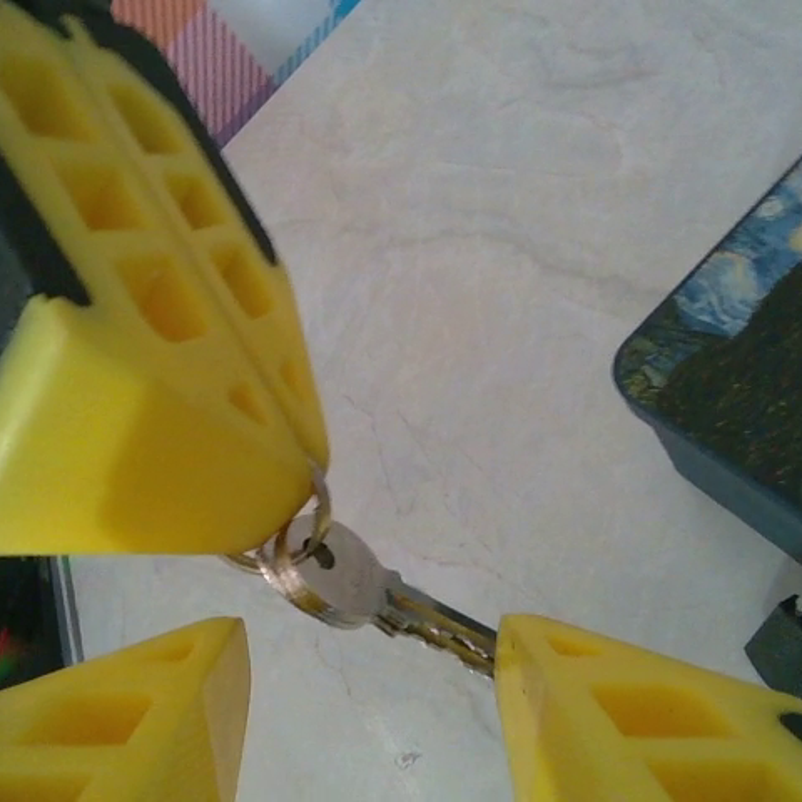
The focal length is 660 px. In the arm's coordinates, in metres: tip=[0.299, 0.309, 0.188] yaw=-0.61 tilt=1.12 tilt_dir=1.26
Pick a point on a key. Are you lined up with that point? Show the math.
Key: pixel (340, 585)
Spot straight below the gripper: (370, 650)
Gap right in the picture ≈ 0.002 m
Gap up in the picture ≈ 0.006 m
Picture right, in the arm's axes = (cos(yaw), sin(yaw)) = (cos(-0.61), sin(-0.61)) = (0.820, -0.573)
Picture up, in the arm's axes = (-sin(yaw), cos(yaw)) = (0.573, 0.820)
Move = gap right * picture right + gap up * picture up = 0.002 * (0.820, -0.573) + 0.006 * (0.573, 0.820) = (0.005, 0.004) m
Goal = tip + move = (0.299, 0.309) + (0.005, 0.004) = (0.304, 0.313) m
Length of the move = sqrt(0.005^2 + 0.004^2) = 0.006 m
Lined up (within 0.02 m)? 0.006 < 0.02, so yes
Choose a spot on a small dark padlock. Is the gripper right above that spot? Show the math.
Small dark padlock: pixel (799, 652)
Spot straight below the gripper: (370, 650)
Gap right in the picture ≈ 0.054 m
Gap up in the picture ≈ 0.019 m
Picture right, in the arm's axes = (cos(yaw), sin(yaw)) = (cos(-0.61), sin(-0.61)) = (0.820, -0.573)
Picture up, in the arm's axes = (-sin(yaw), cos(yaw)) = (0.573, 0.820)
Move = gap right * picture right + gap up * picture up = 0.054 * (0.820, -0.573) + 0.019 * (0.573, 0.820) = (0.055, -0.015) m
Goal = tip + move = (0.299, 0.309) + (0.055, -0.015) = (0.354, 0.294) m
Length of the move = sqrt(0.055^2 + (-0.015)^2) = 0.057 m
Lined up (within 0.02 m)? 0.057 >= 0.02, so no
